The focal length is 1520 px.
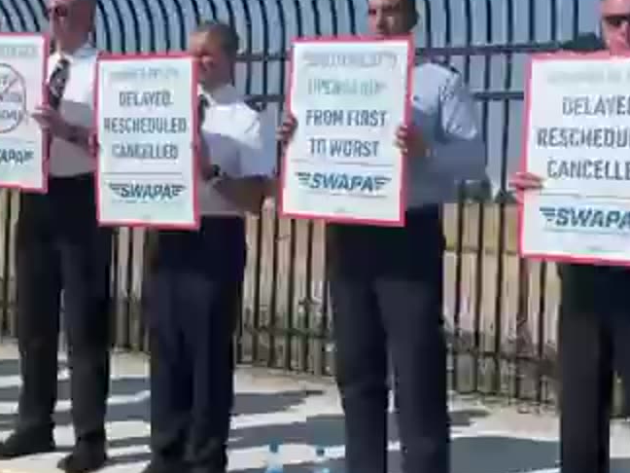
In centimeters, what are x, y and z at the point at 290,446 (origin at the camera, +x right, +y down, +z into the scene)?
(-12, 102, 746)

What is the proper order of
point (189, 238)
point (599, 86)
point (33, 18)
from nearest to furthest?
point (599, 86) → point (189, 238) → point (33, 18)

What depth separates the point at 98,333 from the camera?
657cm

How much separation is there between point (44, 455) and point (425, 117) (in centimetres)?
259

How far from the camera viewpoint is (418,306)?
549 centimetres

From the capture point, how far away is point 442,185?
5561 millimetres

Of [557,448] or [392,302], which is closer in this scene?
[392,302]

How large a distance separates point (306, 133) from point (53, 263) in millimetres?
1443

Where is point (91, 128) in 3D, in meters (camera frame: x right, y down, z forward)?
(-0.95, -0.46, 6.53)

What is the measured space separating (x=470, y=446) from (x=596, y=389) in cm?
270

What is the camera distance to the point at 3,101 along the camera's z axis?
6723 mm

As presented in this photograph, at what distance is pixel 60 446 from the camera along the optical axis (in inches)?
284

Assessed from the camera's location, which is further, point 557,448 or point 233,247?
point 557,448

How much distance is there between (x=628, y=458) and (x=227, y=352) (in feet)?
7.06

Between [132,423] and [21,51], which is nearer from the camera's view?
[21,51]

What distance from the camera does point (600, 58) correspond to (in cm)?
486

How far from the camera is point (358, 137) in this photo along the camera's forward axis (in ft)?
18.3

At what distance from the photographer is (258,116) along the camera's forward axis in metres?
6.11

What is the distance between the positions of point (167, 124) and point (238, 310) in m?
0.97

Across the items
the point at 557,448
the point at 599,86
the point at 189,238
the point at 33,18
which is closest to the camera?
the point at 599,86

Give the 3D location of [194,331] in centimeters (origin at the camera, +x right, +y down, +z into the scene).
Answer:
(-48, 38, 608)

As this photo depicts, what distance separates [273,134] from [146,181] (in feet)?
1.83

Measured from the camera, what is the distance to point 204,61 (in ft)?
20.1
